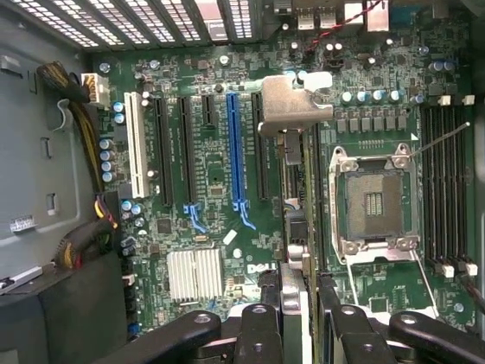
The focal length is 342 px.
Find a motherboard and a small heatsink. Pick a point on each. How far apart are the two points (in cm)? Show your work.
Motherboard: pixel (217, 205), depth ~ 29.3 cm
Small heatsink: pixel (196, 273), depth ~ 28.7 cm
Difference in the image plane ~ 6.0 cm
Depth difference = 29.3 - 28.7 = 0.6 cm
Distance = sqrt(difference in the image plane**2 + depth difference**2) = sqrt(6.0**2 + 0.6**2) = 6.0 cm
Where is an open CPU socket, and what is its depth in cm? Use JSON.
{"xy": [372, 199], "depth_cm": 29.4}
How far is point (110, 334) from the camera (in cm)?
24.8
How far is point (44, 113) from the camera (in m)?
0.229
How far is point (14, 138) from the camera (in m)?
0.200
